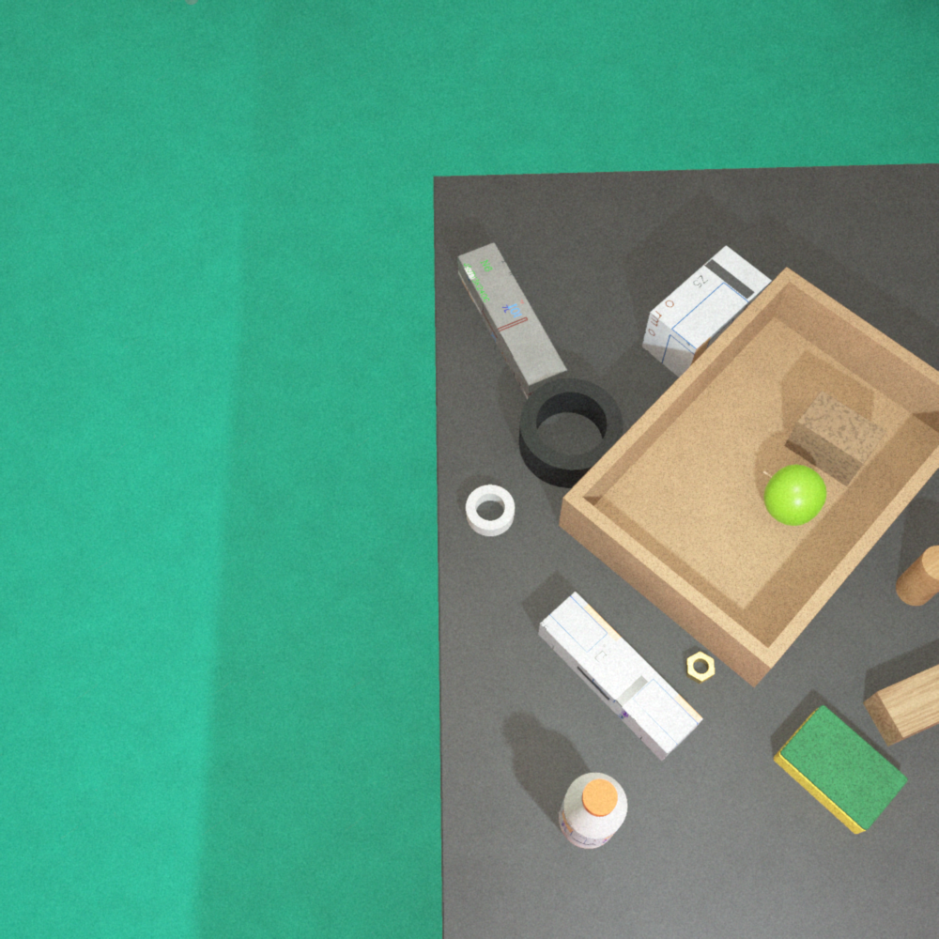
the sponge at column 840, row 770–the box at column 701, row 310 distance (m): 0.50
farther object (the box at column 701, row 310 | the sponge at column 840, row 770): box
sensor-to-bottle at column 592, row 810 distance (m): 0.96
depth order the surface at column 364, row 386 vs the surface at column 910, row 489 - farther: surface at column 364, row 386
the surface at column 425, row 269 depth (m): 2.14
